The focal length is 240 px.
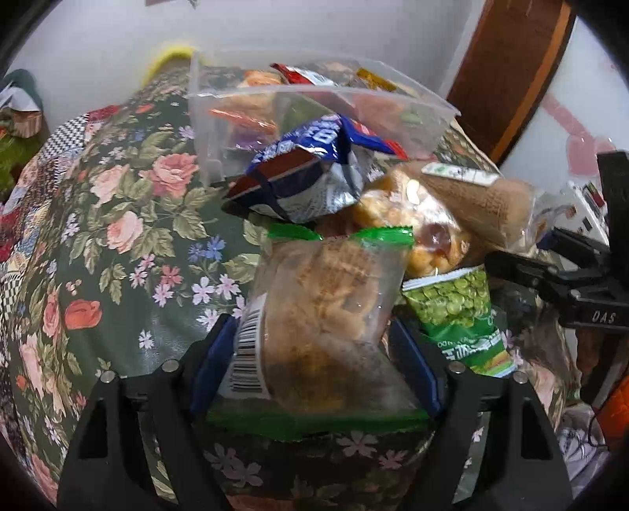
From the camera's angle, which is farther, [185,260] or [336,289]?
[185,260]

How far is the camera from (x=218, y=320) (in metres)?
0.09

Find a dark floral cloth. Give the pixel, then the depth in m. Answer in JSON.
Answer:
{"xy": [118, 236], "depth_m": 0.133}

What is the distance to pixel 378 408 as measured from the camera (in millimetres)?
66

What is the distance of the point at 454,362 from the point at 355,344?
3.7cm

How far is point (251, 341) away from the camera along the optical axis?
3.28 inches

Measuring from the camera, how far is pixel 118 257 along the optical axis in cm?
12.5

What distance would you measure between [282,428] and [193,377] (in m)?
0.04

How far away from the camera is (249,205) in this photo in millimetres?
143

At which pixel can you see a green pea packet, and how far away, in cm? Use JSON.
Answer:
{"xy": [456, 307], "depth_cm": 10.1}

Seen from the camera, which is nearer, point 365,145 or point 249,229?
point 365,145

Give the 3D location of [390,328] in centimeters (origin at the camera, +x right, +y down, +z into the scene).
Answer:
(3.2, 3.2, 9.8)

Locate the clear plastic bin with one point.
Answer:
[220,130]

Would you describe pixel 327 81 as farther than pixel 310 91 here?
Yes

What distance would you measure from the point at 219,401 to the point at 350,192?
0.11m

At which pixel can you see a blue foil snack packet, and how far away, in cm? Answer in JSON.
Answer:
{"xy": [311, 177], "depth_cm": 10.9}

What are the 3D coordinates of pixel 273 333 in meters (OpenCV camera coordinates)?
(-0.015, 0.029, 0.083)

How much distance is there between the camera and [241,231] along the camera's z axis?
14.7 centimetres

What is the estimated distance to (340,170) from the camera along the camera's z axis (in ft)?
0.36

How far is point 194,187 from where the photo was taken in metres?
0.17

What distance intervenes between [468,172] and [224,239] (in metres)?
0.16
